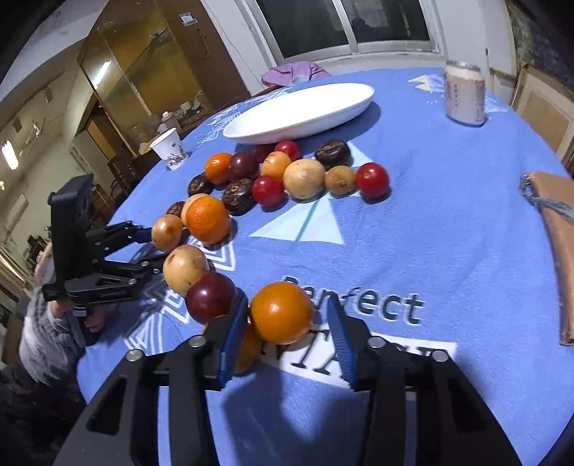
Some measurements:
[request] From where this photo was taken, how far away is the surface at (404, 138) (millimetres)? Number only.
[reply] 220
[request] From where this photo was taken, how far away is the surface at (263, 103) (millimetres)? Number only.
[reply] 397
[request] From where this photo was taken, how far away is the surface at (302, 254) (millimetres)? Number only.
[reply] 170
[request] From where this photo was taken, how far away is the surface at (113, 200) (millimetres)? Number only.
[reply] 1782
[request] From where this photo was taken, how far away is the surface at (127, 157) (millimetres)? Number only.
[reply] 1478
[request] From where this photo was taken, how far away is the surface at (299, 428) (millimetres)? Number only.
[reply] 91
